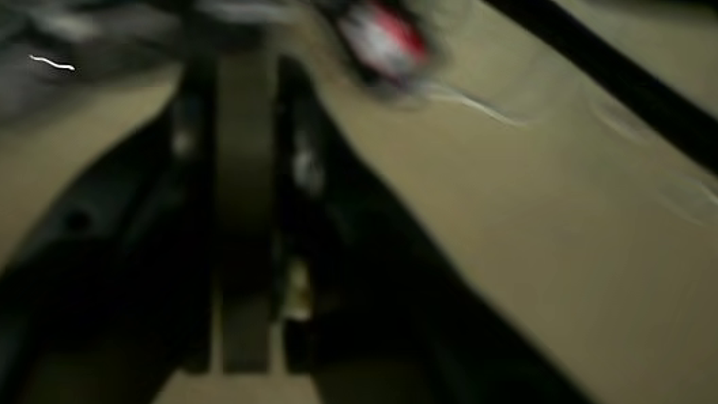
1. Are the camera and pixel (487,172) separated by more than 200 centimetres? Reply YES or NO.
NO
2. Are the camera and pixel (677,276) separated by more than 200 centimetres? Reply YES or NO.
NO
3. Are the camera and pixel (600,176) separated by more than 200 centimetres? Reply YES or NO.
NO
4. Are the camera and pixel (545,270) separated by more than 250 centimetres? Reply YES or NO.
NO
